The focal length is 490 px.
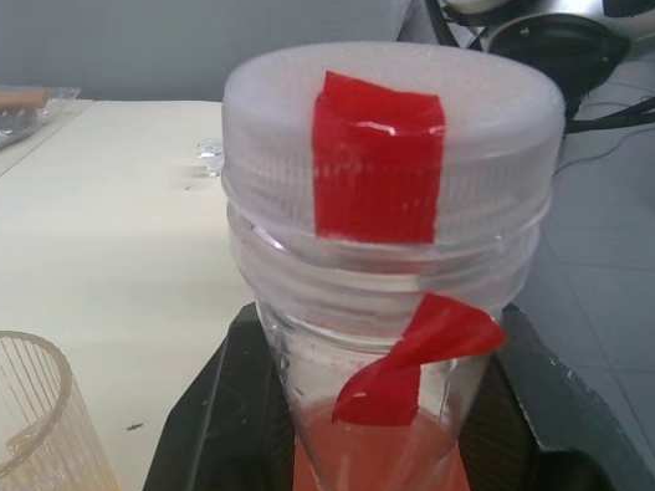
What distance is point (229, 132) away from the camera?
6.0cm

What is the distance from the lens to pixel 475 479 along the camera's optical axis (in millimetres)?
71

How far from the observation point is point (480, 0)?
23.6cm

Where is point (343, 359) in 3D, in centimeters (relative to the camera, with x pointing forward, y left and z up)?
(6.4, -0.2, -1.5)

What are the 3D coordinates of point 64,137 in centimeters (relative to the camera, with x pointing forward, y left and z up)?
(54.1, 29.4, 12.0)

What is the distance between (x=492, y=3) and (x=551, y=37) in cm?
3.2

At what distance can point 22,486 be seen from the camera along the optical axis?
127mm

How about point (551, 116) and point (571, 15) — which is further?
point (571, 15)

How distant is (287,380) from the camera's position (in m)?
0.068

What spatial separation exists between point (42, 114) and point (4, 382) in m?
0.489

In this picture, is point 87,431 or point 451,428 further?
point 87,431

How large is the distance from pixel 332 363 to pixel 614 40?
9.48 inches

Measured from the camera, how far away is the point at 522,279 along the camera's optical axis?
66mm

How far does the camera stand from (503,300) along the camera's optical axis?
6.5cm

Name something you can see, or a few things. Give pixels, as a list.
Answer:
- cap (394,113)

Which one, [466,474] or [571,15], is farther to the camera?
[571,15]

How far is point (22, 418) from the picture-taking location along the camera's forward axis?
0.173 metres

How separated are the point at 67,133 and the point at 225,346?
1.881 ft
